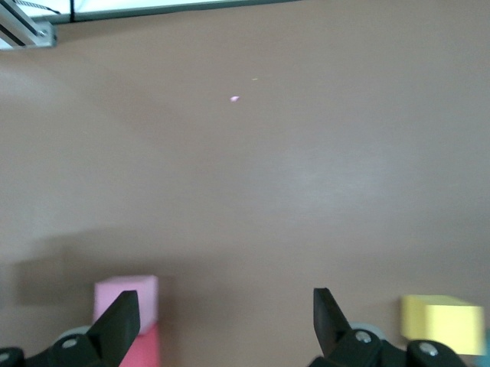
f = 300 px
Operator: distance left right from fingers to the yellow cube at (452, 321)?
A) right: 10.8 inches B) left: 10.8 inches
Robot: A
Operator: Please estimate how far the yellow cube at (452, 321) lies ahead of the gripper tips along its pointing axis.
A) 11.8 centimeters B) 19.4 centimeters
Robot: B
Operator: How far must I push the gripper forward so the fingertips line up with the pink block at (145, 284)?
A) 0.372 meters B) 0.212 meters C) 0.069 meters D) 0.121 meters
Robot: B
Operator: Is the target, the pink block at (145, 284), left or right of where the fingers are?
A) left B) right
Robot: A
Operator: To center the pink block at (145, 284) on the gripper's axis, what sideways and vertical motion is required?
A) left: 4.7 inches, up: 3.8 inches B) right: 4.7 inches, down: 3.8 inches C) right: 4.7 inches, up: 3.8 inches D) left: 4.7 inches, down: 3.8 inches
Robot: D
